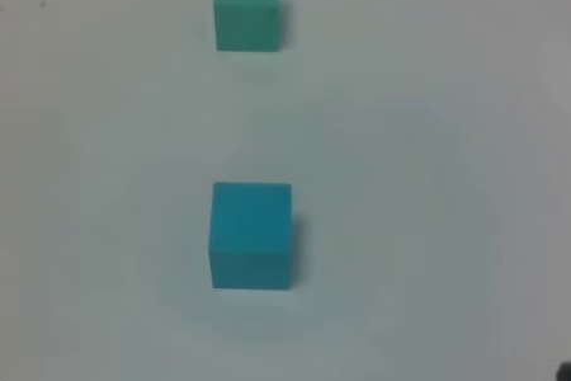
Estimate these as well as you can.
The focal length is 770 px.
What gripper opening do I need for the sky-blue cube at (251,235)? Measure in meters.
0.04 m.

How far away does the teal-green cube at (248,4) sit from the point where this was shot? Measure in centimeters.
47 cm.

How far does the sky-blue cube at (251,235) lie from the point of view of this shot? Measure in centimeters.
38 cm.

